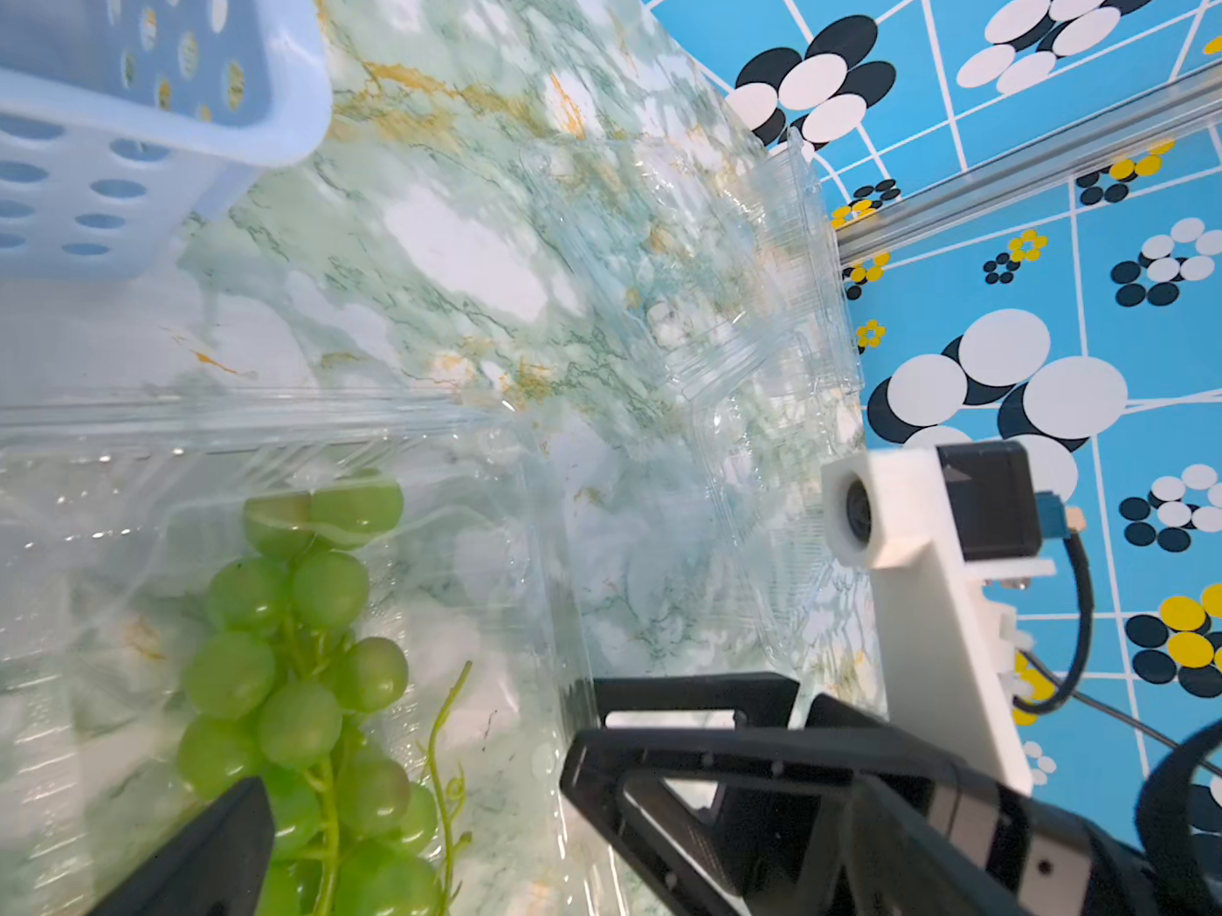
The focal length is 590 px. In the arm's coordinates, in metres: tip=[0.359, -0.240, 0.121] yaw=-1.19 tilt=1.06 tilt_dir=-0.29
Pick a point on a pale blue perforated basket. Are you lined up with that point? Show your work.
Pale blue perforated basket: pixel (24, 140)
Where the gripper would land, going straight down: (318, 761)
Error right in the picture: about -0.079 m
Error up in the picture: about 0.096 m
Picture right, in the arm's axes = (cos(yaw), sin(yaw)) = (cos(-1.19), sin(-1.19)) = (0.372, -0.928)
Picture up, in the arm's axes = (-sin(yaw), cos(yaw)) = (0.928, 0.372)
Move = error right * picture right + error up * picture up = -0.079 * (0.372, -0.928) + 0.096 * (0.928, 0.372) = (0.060, 0.109) m
Target = tip + move = (0.359, -0.240) + (0.060, 0.109) = (0.419, -0.131) m
Length of the move = sqrt(0.060^2 + 0.109^2) = 0.124 m
Lined up (within 0.02 m)? 0.124 >= 0.02, so no
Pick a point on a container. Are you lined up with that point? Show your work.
Container: pixel (41, 533)
Where the gripper would land, going straight down: (318, 761)
Error right in the picture: about -0.058 m
Error up in the picture: about 0.049 m
Picture right, in the arm's axes = (cos(yaw), sin(yaw)) = (cos(-1.19), sin(-1.19)) = (0.372, -0.928)
Picture up, in the arm's axes = (-sin(yaw), cos(yaw)) = (0.928, 0.372)
Move = error right * picture right + error up * picture up = -0.058 * (0.372, -0.928) + 0.049 * (0.928, 0.372) = (0.024, 0.072) m
Target = tip + move = (0.359, -0.240) + (0.024, 0.072) = (0.383, -0.168) m
Length of the move = sqrt(0.024^2 + 0.072^2) = 0.076 m
Lined up (within 0.02 m)? 0.076 >= 0.02, so no
